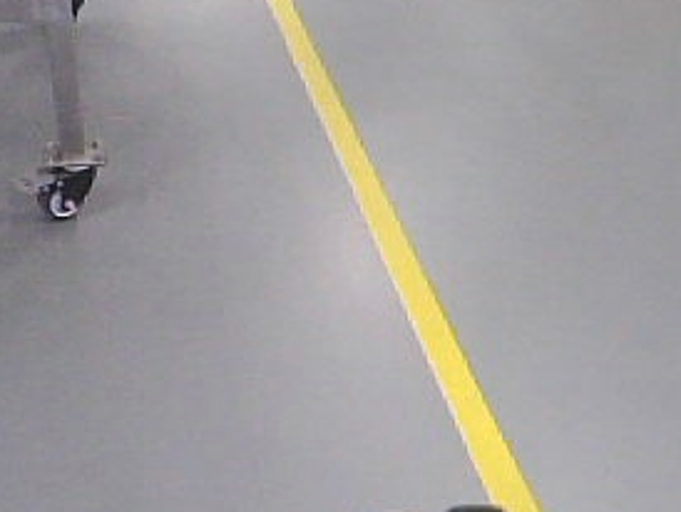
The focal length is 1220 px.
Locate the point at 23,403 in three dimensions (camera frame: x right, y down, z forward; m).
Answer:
(-0.409, 0.192, 1.630)

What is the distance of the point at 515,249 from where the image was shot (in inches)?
77.57

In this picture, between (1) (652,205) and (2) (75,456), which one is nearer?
(2) (75,456)

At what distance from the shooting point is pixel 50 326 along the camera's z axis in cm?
176.5

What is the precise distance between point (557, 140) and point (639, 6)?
737 millimetres

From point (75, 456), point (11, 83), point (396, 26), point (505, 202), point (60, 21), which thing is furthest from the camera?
point (396, 26)

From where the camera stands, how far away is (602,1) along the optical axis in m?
2.858

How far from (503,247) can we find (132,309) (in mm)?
595

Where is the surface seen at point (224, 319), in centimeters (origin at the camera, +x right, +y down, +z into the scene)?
(-16.6, 9.2, 178.9)

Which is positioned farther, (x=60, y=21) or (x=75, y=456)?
(x=60, y=21)

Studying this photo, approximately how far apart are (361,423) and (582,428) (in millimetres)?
295

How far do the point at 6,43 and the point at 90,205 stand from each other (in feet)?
2.136

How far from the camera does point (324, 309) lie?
1.821 metres

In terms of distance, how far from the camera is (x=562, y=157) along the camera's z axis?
2234 mm

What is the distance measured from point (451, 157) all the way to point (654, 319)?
0.552 m

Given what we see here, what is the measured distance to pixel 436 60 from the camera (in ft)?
8.373

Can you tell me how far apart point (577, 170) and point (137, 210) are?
78.0 centimetres

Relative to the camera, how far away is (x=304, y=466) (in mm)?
1543

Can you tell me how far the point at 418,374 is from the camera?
67.07 inches

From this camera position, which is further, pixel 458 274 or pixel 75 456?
pixel 458 274

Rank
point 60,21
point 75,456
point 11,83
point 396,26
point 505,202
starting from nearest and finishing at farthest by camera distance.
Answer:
point 75,456, point 60,21, point 505,202, point 11,83, point 396,26

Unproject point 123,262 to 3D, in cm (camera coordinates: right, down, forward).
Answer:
(-32.9, 1.0, 190.3)

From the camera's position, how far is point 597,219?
2.061m
